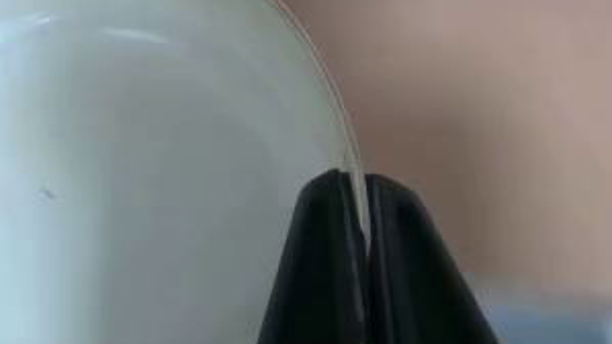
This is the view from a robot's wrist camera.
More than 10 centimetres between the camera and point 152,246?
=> Yes
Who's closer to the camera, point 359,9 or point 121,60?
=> Point 121,60
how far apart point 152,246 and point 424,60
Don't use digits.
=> Nine centimetres
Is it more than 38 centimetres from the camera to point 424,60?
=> No
